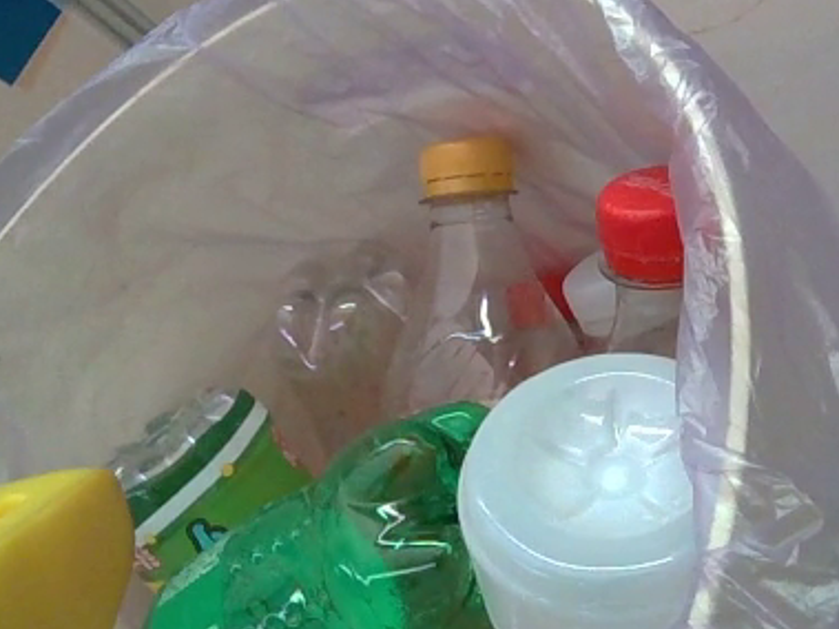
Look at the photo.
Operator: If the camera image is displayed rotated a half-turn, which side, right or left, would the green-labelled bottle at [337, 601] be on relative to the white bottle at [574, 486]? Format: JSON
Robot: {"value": "right"}
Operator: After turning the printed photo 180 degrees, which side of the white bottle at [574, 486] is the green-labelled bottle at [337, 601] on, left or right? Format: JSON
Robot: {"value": "right"}
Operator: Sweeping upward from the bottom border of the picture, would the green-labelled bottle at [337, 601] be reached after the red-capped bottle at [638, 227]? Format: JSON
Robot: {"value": "no"}
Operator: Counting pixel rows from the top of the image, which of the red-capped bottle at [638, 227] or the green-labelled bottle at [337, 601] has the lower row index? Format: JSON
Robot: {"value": "the red-capped bottle"}
